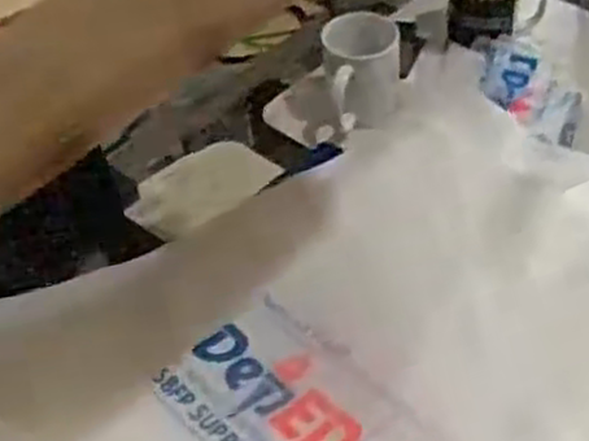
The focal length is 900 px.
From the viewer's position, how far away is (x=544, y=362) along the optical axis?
0.483 meters

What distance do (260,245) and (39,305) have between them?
0.142 meters

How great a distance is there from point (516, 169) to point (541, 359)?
0.155 meters

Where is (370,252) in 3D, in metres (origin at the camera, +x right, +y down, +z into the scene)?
(0.048, 0.020, 0.562)

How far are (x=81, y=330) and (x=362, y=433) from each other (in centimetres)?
19.0

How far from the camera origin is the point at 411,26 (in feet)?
3.591

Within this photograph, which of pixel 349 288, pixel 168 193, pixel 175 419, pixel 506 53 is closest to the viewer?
pixel 175 419

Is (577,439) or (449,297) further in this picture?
(449,297)

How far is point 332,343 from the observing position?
516 mm

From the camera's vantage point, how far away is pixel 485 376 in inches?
18.81

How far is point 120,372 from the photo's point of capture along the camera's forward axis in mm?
524

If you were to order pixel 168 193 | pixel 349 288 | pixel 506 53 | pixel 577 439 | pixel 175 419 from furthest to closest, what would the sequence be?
pixel 506 53
pixel 168 193
pixel 349 288
pixel 175 419
pixel 577 439

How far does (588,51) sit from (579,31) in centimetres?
2.8

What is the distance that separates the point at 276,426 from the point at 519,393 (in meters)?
0.131

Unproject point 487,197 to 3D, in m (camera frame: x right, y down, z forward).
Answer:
(0.125, -0.015, 0.579)

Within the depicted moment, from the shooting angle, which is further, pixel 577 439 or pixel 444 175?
pixel 444 175

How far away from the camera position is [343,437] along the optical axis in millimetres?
467

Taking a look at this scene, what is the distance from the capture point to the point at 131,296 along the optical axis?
0.569m

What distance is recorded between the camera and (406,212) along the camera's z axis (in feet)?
1.893

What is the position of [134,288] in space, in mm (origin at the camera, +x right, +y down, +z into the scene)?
(-101, 43, 575)

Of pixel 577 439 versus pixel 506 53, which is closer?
pixel 577 439

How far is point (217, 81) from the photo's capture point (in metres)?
1.074

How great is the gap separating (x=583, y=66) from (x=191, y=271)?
0.726m
